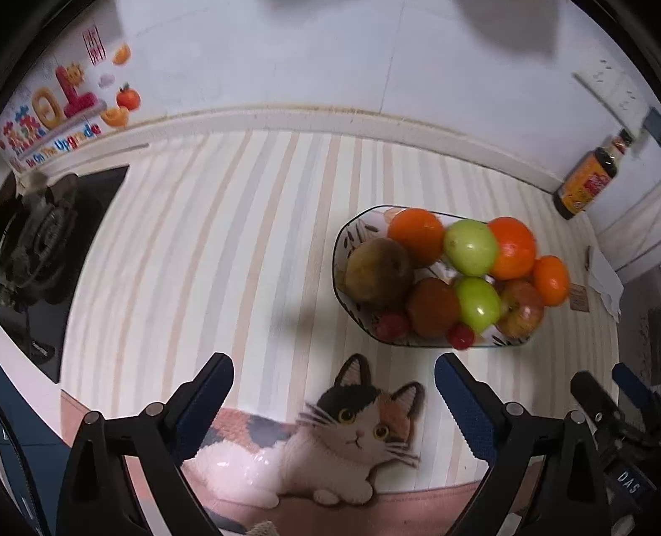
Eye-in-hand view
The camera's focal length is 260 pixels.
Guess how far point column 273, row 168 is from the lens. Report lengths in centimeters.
Its depth is about 33.7 cm.
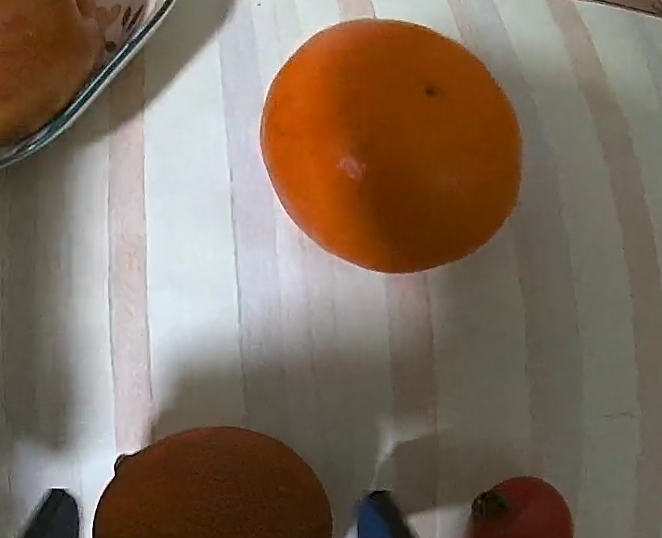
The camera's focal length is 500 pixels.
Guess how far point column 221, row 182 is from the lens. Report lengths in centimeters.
Its depth is about 14.8 cm.
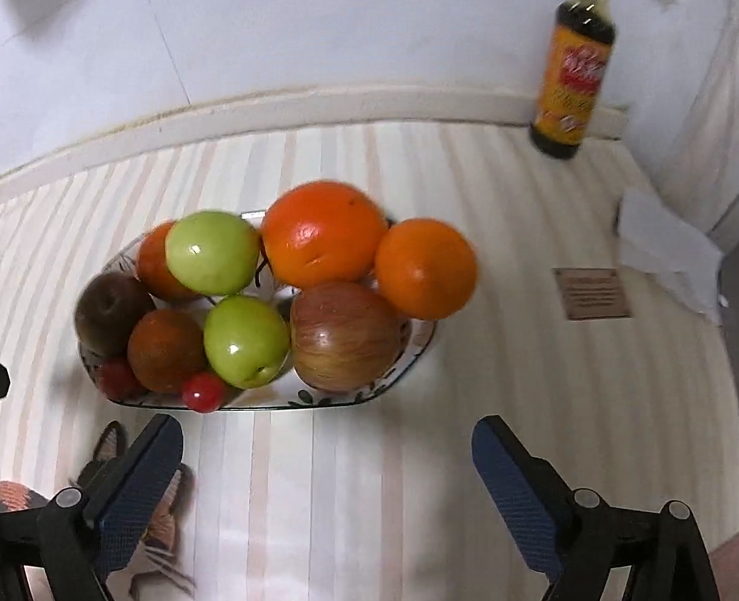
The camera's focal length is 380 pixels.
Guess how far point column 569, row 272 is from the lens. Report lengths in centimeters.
Its depth is about 29.3 cm.
